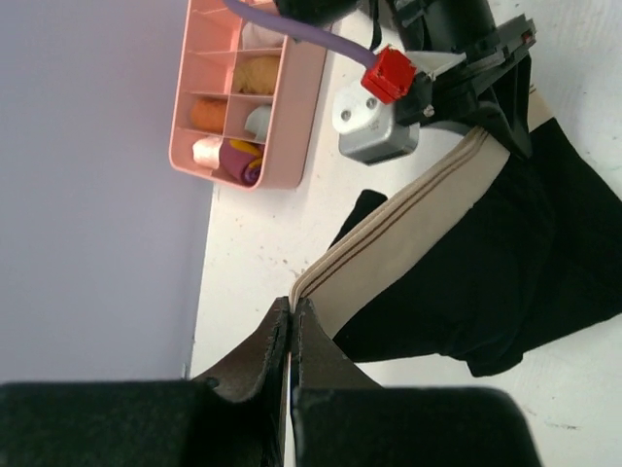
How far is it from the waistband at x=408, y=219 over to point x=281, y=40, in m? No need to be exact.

0.41

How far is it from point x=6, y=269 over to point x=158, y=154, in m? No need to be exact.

0.27

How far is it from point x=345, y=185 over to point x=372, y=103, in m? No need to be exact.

0.29

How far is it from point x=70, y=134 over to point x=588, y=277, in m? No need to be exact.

0.63

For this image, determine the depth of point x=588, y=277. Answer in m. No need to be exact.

0.31

